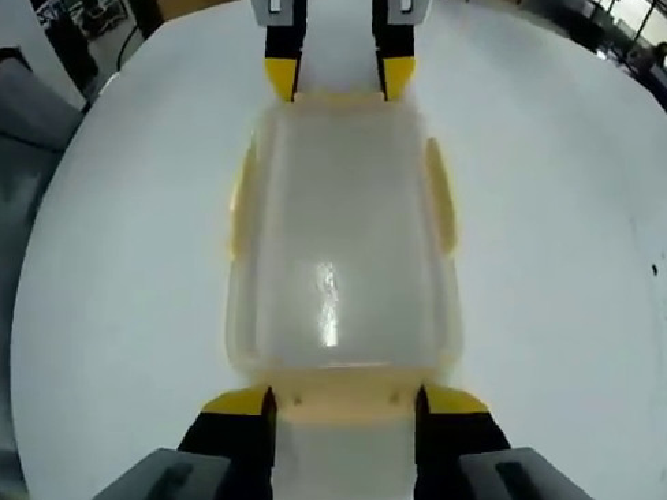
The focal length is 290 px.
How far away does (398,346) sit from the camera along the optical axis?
0.129m

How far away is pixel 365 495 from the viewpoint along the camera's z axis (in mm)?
100

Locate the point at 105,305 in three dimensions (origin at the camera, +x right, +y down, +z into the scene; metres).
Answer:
(-0.145, 0.033, 0.140)

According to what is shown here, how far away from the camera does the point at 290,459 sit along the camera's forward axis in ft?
0.356

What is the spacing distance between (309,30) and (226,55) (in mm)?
95

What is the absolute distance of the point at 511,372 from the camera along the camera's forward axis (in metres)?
0.120

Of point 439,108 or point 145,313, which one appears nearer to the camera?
point 145,313

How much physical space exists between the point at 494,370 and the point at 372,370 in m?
0.064

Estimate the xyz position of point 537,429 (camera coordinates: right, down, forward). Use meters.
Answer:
(0.111, 0.097, 0.105)

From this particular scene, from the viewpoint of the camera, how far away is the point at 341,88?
0.204 meters

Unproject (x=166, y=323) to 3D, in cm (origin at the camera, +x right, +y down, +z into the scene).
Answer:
(-9.2, 3.9, 13.6)

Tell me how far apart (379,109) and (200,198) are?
0.450ft

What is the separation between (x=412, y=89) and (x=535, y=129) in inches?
4.48

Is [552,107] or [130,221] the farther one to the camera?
[552,107]

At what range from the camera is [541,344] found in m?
0.124

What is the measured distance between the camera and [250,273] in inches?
5.74

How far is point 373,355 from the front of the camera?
12.7 centimetres

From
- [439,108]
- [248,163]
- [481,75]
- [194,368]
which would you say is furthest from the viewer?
[481,75]

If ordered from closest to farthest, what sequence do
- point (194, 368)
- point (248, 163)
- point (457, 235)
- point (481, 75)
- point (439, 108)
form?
point (194, 368) → point (457, 235) → point (248, 163) → point (439, 108) → point (481, 75)

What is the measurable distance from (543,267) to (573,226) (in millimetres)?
52

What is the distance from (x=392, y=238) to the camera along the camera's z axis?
15.2 centimetres

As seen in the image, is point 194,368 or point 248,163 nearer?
point 194,368

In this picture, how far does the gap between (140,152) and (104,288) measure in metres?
0.115
